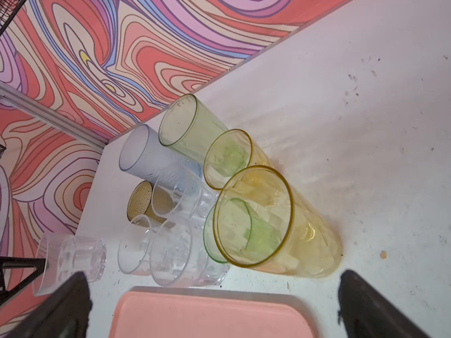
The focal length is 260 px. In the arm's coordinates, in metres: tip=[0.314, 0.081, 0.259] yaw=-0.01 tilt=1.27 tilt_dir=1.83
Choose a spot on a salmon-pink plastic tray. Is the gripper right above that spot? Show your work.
Salmon-pink plastic tray: pixel (173, 332)
Spot straight below the gripper: (383, 337)
Error right in the picture ≈ -0.279 m
Error up in the picture ≈ 0.022 m
Picture right, in the arm's axes = (cos(yaw), sin(yaw)) = (cos(-0.01), sin(-0.01)) = (1.000, -0.010)
Picture up, in the arm's axes = (-sin(yaw), cos(yaw)) = (0.010, 1.000)
Move = error right × picture right + error up × picture up = -0.279 × (1.000, -0.010) + 0.022 × (0.010, 1.000) = (-0.279, 0.025) m
Goal = tip + move = (0.314, 0.081) + (-0.279, 0.025) = (0.035, 0.106) m
Length of the move = √((-0.279)² + 0.025²) = 0.280 m
Lined up (within 0.02 m)? 0.280 ≥ 0.02, so no
